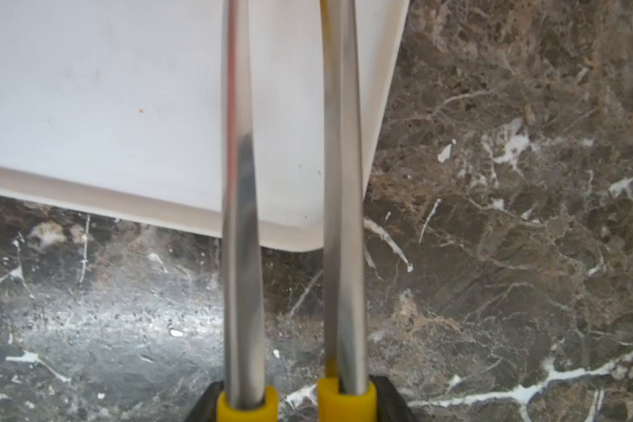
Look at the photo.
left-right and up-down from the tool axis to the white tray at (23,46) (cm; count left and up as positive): (+12.4, +9.0)
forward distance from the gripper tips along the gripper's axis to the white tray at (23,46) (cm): 9.1
